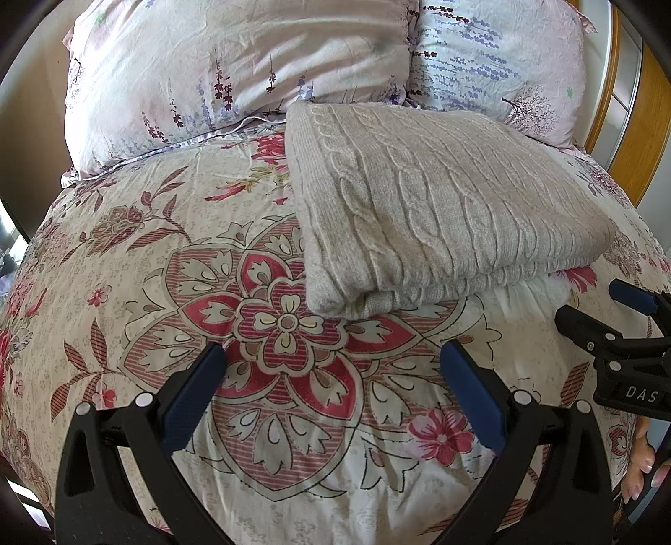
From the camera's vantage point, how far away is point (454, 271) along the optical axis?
11.0cm

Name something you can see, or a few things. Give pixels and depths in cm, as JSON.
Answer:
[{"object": "pillows", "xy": [234, 66], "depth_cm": 19.4}, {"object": "bed", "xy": [126, 259], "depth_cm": 14.5}]

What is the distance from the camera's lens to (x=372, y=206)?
0.363 feet

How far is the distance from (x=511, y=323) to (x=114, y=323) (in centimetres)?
23.7

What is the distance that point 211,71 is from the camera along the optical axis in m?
0.19

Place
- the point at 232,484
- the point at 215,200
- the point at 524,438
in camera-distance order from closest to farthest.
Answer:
the point at 524,438, the point at 232,484, the point at 215,200

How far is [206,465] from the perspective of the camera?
0.255 ft

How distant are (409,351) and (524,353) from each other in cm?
6.8

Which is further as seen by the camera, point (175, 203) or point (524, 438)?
point (175, 203)

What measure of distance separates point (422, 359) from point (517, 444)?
0.07m

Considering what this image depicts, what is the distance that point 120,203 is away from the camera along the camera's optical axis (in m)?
0.20

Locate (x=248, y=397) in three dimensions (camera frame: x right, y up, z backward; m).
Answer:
(-0.038, -0.054, -0.099)

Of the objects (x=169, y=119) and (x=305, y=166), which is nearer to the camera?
(x=305, y=166)

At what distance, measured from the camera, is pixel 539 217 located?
111 millimetres

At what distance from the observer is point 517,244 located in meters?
0.10

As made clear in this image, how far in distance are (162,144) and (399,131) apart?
297 mm

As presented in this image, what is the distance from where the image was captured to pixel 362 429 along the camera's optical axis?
0.09 m

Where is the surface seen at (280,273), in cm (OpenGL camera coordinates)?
(-2.9, 0.1, -13.9)
